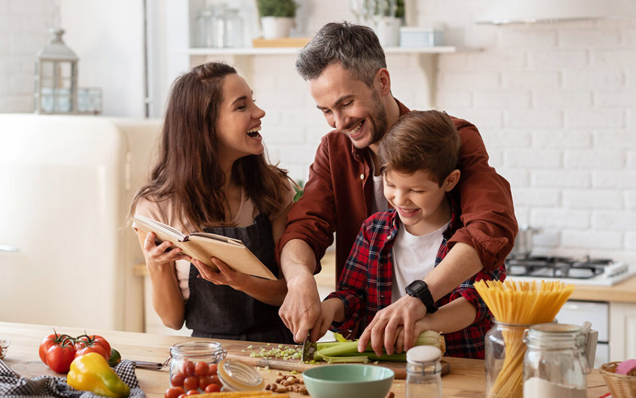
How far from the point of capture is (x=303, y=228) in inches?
88.7

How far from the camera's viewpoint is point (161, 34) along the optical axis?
4184 millimetres

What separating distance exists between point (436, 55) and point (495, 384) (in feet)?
8.40

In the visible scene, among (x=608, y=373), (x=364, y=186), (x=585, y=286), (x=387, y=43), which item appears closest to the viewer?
(x=608, y=373)

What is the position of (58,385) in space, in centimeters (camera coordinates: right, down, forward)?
(-56, 40, 165)

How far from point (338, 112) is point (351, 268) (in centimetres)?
45

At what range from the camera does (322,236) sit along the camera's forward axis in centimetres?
229

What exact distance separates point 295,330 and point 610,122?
225 cm

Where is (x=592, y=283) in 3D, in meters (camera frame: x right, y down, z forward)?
(1.11, 0.34, 3.10)

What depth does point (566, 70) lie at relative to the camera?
359cm

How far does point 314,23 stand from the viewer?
13.0ft

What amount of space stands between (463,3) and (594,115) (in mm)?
818

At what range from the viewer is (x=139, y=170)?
361 centimetres

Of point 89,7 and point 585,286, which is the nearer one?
point 585,286

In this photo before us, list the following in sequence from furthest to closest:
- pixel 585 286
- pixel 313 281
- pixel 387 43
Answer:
pixel 387 43 > pixel 585 286 > pixel 313 281

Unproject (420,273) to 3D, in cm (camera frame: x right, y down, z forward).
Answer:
(29, 21, 214)

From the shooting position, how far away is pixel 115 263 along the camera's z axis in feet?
11.5

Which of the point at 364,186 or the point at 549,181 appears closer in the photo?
the point at 364,186

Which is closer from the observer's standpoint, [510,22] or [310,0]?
[510,22]

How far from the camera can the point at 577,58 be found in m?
3.57

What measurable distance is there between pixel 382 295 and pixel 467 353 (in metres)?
0.28

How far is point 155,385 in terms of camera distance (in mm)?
1751

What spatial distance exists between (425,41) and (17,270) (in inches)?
86.8
